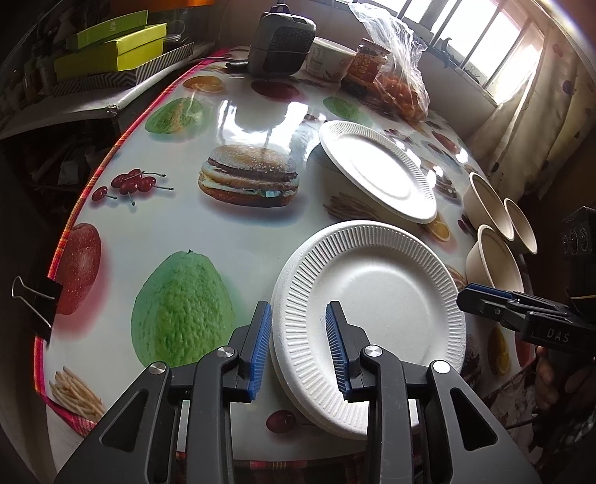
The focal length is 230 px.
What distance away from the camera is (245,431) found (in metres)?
0.11

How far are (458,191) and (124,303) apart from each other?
0.48 metres

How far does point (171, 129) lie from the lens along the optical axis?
0.677ft

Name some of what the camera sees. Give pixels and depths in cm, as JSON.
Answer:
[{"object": "glossy food-print tablecloth", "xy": [238, 123], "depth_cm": 23.8}]

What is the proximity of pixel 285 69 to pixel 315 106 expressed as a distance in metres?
0.12

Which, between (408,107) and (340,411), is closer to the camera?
(340,411)

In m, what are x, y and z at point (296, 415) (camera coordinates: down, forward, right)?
(0.108, 0.122, 0.000)

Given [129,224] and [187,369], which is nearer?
[187,369]

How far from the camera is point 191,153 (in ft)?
0.65

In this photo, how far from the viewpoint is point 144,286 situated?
0.13m

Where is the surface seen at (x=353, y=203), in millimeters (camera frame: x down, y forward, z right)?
(-47, 223, 58)

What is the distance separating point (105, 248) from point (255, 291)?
0.13 meters

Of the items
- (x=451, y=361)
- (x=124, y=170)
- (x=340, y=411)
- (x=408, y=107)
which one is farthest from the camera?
(x=408, y=107)

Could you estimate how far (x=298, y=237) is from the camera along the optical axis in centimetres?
18.6

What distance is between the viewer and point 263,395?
0.12 m

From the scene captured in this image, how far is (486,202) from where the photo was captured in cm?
30.1

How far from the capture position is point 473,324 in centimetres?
19.8

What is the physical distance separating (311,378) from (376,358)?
6.6cm
